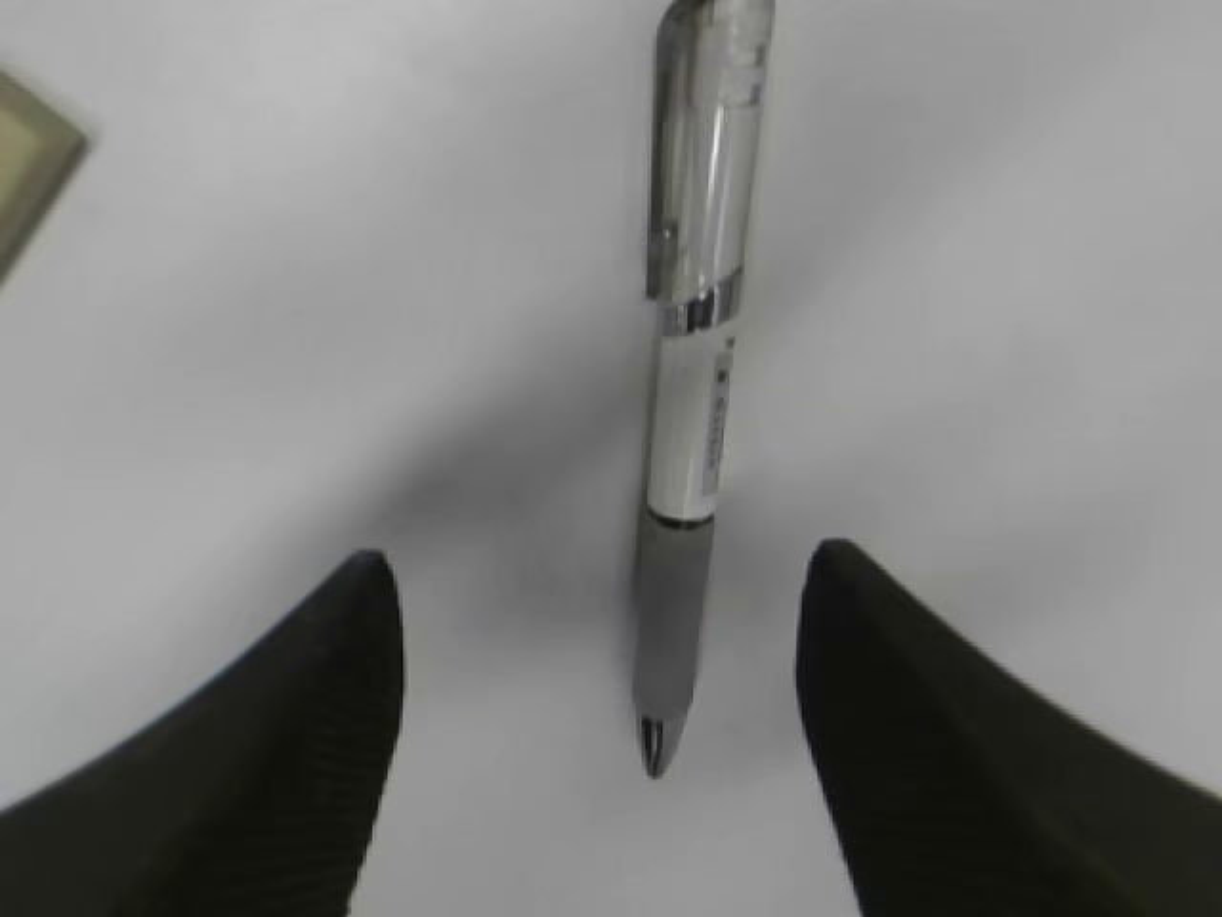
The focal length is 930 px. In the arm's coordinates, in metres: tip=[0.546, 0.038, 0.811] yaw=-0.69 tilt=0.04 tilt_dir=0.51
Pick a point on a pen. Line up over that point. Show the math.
Pen: pixel (715, 42)
Spot straight below the gripper: (598, 482)
Gap right in the picture ≈ 0.016 m
Gap up in the picture ≈ 0.069 m
Picture right, in the arm's axes = (cos(yaw), sin(yaw)) = (cos(-0.69), sin(-0.69)) = (0.771, -0.637)
Picture up, in the arm's axes = (-sin(yaw), cos(yaw)) = (0.637, 0.771)
Move = gap right * picture right + gap up * picture up = 0.016 * (0.771, -0.637) + 0.069 * (0.637, 0.771) = (0.056, 0.043) m
Goal = tip + move = (0.546, 0.038) + (0.056, 0.043) = (0.602, 0.081) m
Distance to move = sqrt(0.056^2 + 0.043^2) = 0.071 m
Lined up before moving (within 0.02 m)? 0.071 >= 0.02, so no
